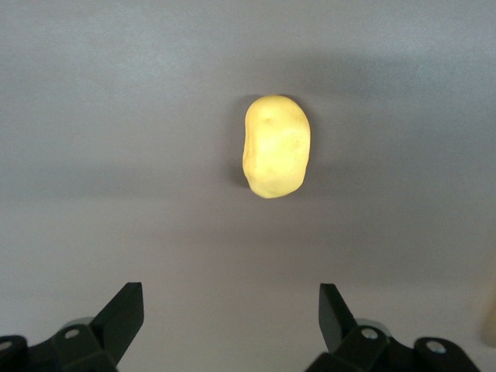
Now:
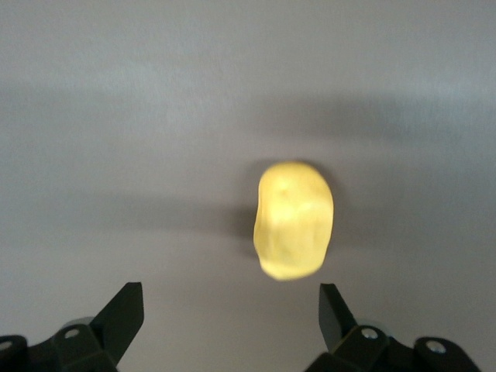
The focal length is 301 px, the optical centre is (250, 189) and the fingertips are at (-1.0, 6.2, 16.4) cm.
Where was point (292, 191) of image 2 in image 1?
[275, 119]
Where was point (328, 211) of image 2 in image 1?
[306, 135]
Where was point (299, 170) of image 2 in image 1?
[280, 101]
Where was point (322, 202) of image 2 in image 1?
[300, 127]
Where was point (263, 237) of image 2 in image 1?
[252, 161]
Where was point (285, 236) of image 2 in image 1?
[270, 157]
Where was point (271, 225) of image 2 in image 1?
[258, 149]
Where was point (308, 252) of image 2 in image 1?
[290, 169]
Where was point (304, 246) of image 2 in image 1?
[286, 165]
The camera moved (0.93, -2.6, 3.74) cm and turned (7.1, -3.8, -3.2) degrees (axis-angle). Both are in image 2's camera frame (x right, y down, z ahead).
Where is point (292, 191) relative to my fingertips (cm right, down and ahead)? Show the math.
Same point in image 1: (275, 119)
Lens distortion: small
With the camera's turn undone = (275, 119) rotated by (-7.1, 3.8, 3.2) degrees = (297, 159)
Shift in y = 159 - 191 = -32 px
Pixels from centre = 159 - 189 = -30 px
Depth = (focal length * move down - pixels from centre * move ahead) / shift = (301 * (-2.6) - (-30) * 3.74) / (-32) = (-782.6 - (-112.2)) / (-32) = -670.4 / (-32) = 20.9 cm
Right of the camera = (x - centre x) * depth / focal length = (292 - 250) * 20.9 / 301 = 2.9 cm
Down from the camera = (y - centre y) * depth / focal length = (191 - 189) * 20.9 / 301 = 0.1 cm
Offset = (right, down, depth) - fingertips = (2.9, 0.1, 20.9) - (-1.0, 6.2, 16.4) = (3.9, -6.1, 4.5) cm
If I closed now, would that point be between the fingertips? no
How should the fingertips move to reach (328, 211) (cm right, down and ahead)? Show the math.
Same point in image 1: (306, 135)
Lens distortion: small
With the camera's turn undone = (306, 135) rotated by (-7.1, 3.8, 3.2) degrees = (328, 176)
Shift in y = 176 - 211 = -35 px
Pixels from centre = 176 - 189 = -13 px
Depth = (focal length * move down - pixels from centre * move ahead) / shift = (301 * (-2.6) - (-13) * 3.74) / (-35) = (-782.6 - (-48.62)) / (-35) = -733.98 / (-35) = 21.0 cm
Right of the camera = (x - centre x) * depth / focal length = (328 - 250) * 21.0 / 301 = 5.4 cm
Down from the camera = (y - centre y) * depth / focal length = (211 - 189) * 21.0 / 301 = 1.5 cm
Offset = (right, down, depth) - fingertips = (5.4, 1.5, 21.0) - (-1.0, 6.2, 16.4) = (6.4, -4.7, 4.6) cm
If I closed now, would that point be between the fingertips? no
